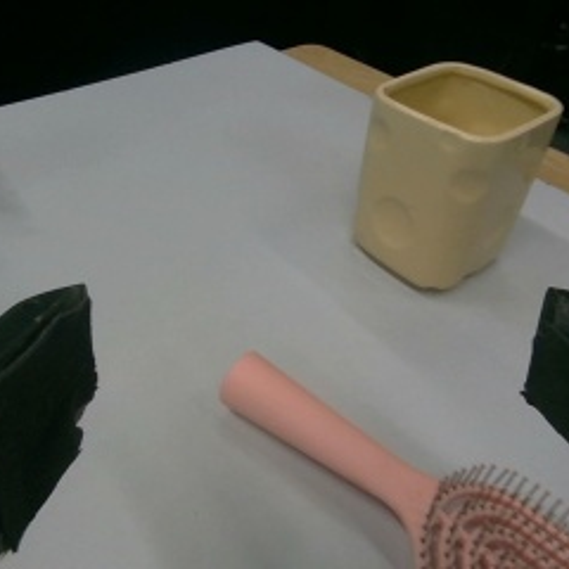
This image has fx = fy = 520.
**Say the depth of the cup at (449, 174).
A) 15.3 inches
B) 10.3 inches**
B)

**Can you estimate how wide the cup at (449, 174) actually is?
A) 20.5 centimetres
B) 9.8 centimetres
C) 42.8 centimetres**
B)

